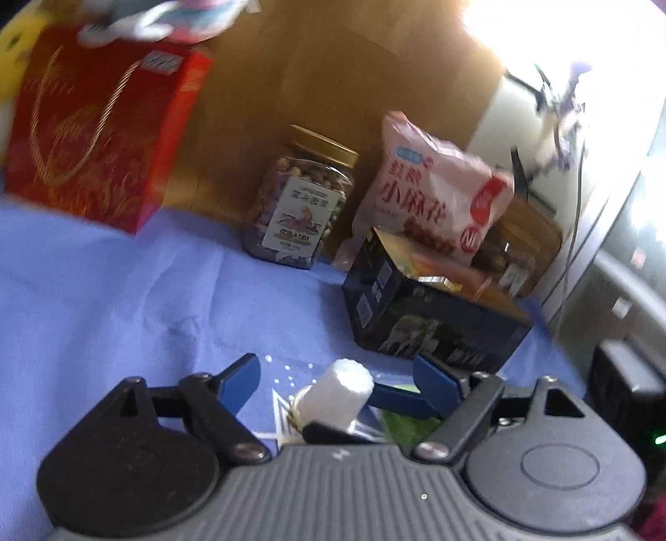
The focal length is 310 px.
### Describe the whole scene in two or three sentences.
A robot gripper with dark parts and blue-padded fingers reaches over a table covered in a blue cloth, with a small white object between its fingers. Further back are a red paper bag with a rope handle, a clear jar with a gold lid, a pink snack bag and a dark open box. Bright light and some blurry equipment can be seen on the right.

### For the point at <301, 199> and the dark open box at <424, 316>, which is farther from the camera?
the point at <301, 199>

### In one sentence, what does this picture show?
A gripper holds a small white item above a blue-covered table, with snack packages, a jar and a red bag behind it.

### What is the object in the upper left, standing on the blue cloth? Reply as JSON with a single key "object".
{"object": "red gift bag"}

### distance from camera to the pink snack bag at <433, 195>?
approximately 38.9 centimeters

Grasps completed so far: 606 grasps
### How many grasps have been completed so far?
606 grasps

